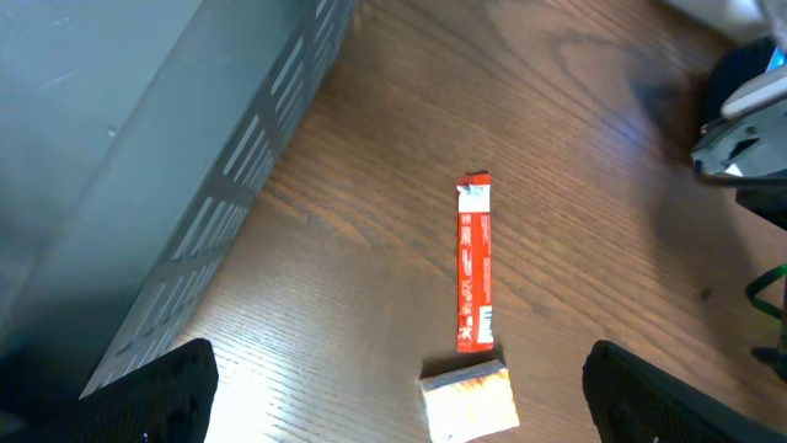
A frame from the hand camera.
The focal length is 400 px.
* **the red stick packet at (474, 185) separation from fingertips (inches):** 11
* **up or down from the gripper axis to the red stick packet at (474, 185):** down
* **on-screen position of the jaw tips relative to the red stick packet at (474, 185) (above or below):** below
